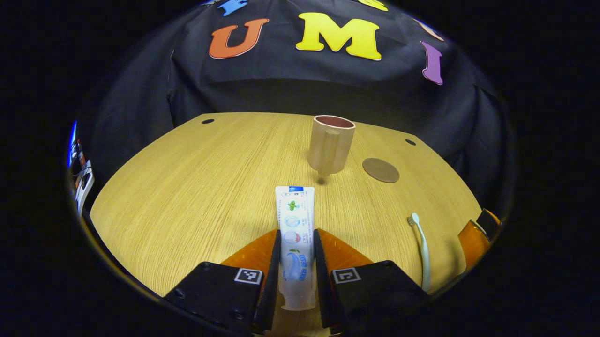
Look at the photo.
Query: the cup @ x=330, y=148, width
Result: 6.5 centimeters.
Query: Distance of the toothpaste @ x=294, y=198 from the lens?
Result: 13.0 centimeters.
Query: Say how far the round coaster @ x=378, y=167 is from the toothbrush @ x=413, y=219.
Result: 15.2 centimeters.
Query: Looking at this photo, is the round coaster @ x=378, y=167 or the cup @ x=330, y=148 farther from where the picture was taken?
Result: The round coaster.
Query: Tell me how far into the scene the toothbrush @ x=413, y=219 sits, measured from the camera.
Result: 16.4 centimeters.
